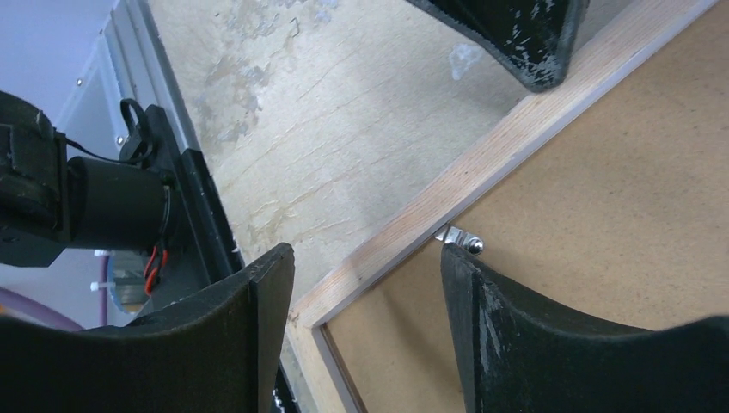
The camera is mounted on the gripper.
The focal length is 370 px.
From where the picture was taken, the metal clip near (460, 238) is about 0.152 m away.
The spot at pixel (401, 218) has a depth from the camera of 0.158 m.
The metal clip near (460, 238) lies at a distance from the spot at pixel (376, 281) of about 0.045 m.
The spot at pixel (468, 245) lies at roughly 0.150 m from the camera.
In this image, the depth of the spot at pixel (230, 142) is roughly 0.270 m.
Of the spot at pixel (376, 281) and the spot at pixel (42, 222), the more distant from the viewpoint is the spot at pixel (42, 222).
